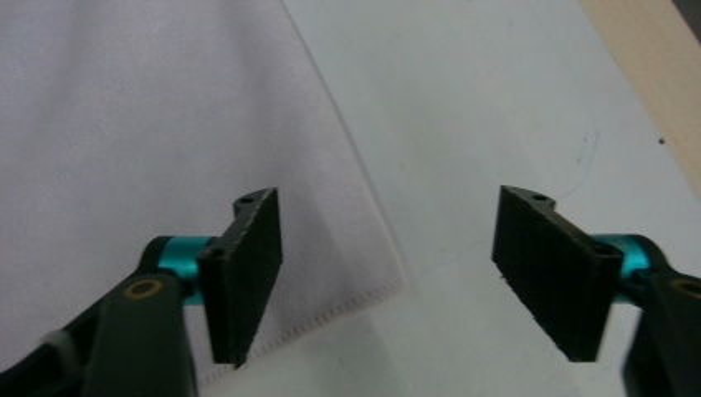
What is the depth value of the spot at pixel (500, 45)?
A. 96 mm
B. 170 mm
B.
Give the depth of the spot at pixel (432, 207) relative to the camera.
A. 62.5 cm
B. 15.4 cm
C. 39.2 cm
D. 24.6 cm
B.
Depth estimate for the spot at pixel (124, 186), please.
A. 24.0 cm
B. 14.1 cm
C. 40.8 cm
B.
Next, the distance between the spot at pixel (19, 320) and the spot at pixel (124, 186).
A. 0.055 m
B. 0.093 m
A.
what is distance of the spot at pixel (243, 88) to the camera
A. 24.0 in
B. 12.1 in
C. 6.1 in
C.
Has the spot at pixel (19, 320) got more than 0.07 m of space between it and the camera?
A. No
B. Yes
B.
